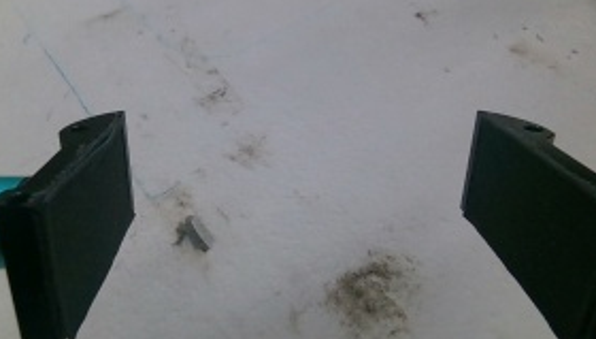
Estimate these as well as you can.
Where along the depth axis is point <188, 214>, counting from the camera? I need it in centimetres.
17.8 centimetres.
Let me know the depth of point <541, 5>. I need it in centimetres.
25.3 centimetres.
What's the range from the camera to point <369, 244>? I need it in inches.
6.7 inches.
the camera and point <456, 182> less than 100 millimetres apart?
Nope.
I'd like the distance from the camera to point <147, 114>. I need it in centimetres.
20.9 centimetres.
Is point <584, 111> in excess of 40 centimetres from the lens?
Nope.
